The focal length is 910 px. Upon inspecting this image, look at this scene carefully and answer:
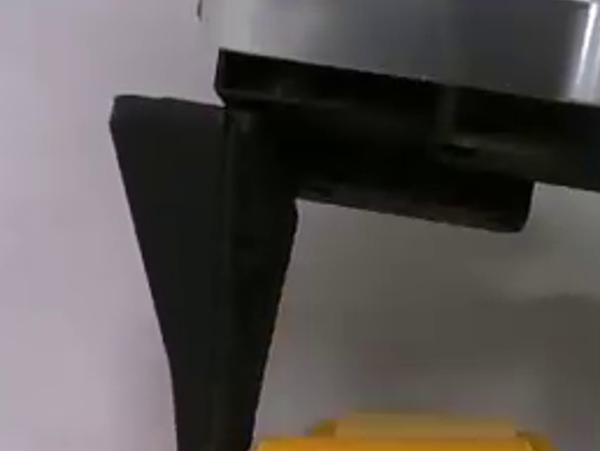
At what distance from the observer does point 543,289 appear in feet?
0.715

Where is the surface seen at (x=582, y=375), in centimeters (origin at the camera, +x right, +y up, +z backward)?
(6.5, -3.4, -20.1)

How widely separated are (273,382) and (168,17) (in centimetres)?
14.1

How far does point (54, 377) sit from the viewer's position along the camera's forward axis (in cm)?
21.5

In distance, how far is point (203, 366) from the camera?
153mm

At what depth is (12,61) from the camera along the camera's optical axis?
29.4 centimetres

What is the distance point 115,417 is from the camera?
20.6 centimetres

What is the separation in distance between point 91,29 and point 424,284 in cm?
14.4

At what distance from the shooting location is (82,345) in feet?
0.723

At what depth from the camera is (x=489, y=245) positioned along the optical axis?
0.228m

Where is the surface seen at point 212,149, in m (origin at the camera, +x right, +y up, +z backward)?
(-0.013, 0.011, -0.148)

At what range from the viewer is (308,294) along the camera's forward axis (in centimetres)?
22.3

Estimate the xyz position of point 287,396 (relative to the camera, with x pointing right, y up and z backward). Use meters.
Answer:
(-0.003, -0.039, -0.205)

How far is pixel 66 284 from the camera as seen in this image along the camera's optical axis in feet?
0.765

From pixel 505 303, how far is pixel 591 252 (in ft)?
0.091
